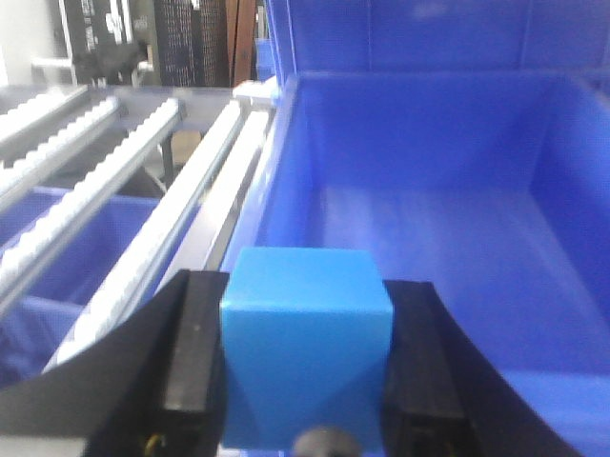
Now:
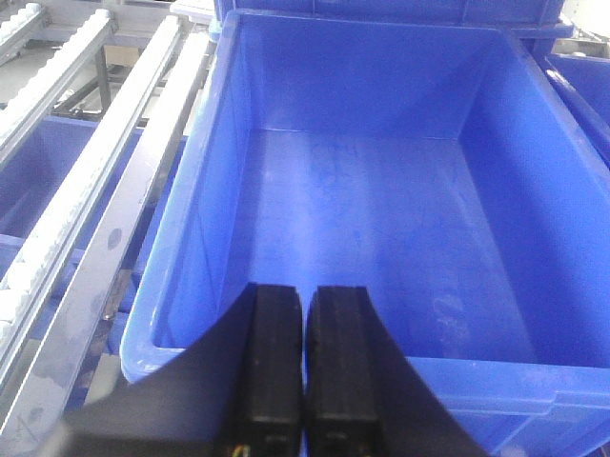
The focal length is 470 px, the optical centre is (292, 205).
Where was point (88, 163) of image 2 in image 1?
[155, 225]
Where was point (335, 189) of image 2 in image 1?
[402, 241]
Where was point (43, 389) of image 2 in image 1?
hidden
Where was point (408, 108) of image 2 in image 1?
[472, 159]
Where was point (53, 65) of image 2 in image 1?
[127, 144]
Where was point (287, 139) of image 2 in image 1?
[348, 196]
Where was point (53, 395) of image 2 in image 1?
hidden
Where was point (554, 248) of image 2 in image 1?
out of view
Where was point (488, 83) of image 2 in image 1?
[556, 127]
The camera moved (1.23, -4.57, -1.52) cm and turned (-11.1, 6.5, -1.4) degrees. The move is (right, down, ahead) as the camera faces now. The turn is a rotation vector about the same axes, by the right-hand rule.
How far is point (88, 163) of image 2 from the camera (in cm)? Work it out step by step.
Match in image 1: (155, 225)
Lens distortion: small
With the camera's turn undone = (155, 225) rotated by (11.1, -6.5, 1.4) degrees = (93, 128)
Shift in y = 128 - 163 = -35 px
Pixels from centre = 128 - 205 = -77 px
Depth = (focal length * move down - pixels from centre * move ahead) / shift = (470 * (-4.57) - (-77) * (-1.52)) / (-35) = (-2147.9 - 117.04) / (-35) = -2264.94 / (-35) = 64.7 cm
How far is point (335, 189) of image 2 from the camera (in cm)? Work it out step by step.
Match in image 1: (402, 241)
Lens distortion: small
With the camera's turn undone = (402, 241) rotated by (11.1, -6.5, 1.4) degrees = (347, 152)
Shift in y = 152 - 189 = -37 px
Pixels from centre = 152 - 205 = -53 px
Depth = (focal length * move down - pixels from centre * move ahead) / shift = (470 * (-4.57) - (-53) * (-1.52)) / (-37) = (-2147.9 - 80.56) / (-37) = -2228.46 / (-37) = 60.2 cm
